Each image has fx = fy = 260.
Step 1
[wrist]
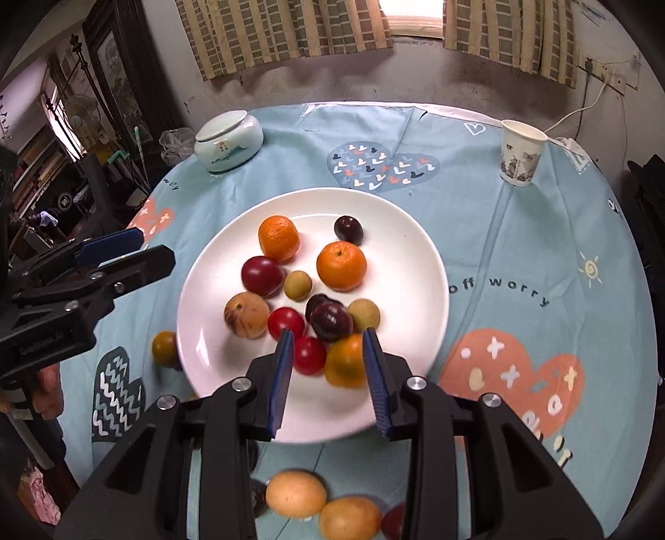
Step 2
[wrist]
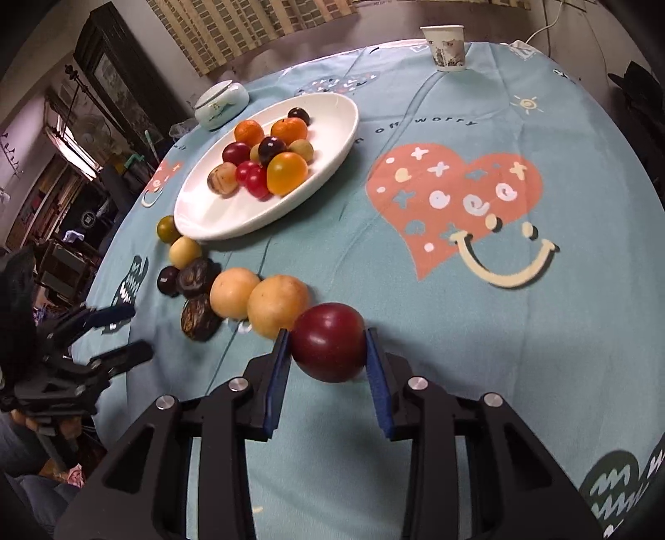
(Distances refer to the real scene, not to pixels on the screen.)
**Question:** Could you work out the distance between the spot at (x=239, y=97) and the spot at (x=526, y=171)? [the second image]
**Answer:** 0.571 metres

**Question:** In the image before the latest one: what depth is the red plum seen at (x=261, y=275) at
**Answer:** 0.223 metres

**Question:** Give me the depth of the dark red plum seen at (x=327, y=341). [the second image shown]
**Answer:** 0.107 metres

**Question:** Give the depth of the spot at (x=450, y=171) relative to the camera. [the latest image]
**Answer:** 0.188 metres

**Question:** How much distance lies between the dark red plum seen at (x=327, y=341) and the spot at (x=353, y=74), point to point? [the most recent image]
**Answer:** 0.476 metres

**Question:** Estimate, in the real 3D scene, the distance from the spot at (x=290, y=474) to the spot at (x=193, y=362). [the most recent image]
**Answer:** 0.128 metres

